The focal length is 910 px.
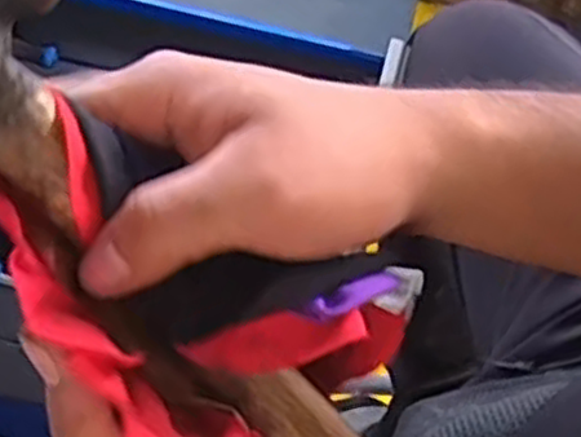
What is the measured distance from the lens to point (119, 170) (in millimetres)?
265

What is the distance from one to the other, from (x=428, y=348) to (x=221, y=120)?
22.79 inches

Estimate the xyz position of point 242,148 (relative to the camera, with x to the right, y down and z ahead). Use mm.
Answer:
(-13, -19, 248)

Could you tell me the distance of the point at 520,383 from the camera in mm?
501

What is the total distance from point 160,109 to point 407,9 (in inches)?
53.42

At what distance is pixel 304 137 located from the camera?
0.261 m

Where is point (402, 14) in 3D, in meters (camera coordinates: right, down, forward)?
(0.192, -0.350, 1.571)

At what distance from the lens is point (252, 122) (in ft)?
0.855

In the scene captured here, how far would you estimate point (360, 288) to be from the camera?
11.04 inches

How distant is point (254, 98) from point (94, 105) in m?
0.049

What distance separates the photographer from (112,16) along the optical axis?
0.760 meters

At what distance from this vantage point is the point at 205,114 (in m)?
0.264

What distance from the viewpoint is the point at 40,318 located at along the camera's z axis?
24.4 centimetres

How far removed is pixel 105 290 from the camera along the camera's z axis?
25.7cm

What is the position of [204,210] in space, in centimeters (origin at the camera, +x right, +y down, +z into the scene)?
(-2.3, -0.2, 24.5)

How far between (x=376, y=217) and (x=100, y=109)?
0.290ft

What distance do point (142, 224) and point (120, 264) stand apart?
0.016 m

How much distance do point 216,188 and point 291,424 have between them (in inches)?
3.72
